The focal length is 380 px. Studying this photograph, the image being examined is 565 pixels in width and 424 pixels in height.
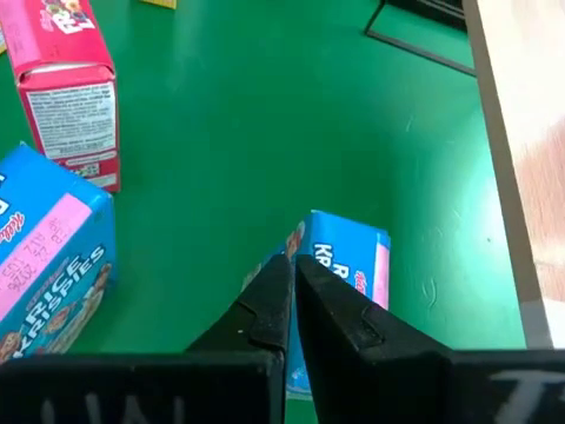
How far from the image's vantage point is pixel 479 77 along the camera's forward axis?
24.0 cm

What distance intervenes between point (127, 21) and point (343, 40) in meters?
0.229

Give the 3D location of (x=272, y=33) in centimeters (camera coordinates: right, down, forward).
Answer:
(-1.1, -18.6, 39.9)

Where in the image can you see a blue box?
[344, 277]

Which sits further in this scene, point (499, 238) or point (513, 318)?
point (499, 238)

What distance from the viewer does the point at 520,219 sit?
18.5cm

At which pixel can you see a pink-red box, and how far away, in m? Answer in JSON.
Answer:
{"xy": [66, 78], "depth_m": 0.159}

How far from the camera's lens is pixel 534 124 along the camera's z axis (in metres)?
0.221

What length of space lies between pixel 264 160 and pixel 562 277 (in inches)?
8.60

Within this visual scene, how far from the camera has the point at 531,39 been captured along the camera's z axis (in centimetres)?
26.4

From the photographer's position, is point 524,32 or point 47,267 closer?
point 47,267

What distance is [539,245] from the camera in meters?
0.178

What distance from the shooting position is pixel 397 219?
34.9 centimetres

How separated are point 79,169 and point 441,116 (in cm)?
37.5

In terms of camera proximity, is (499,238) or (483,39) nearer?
(483,39)

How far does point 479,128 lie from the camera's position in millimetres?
448

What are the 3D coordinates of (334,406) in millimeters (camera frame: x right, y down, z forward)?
(10, 36, 71)

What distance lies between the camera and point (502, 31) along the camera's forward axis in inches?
10.07

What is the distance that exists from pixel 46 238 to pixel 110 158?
10.5 cm
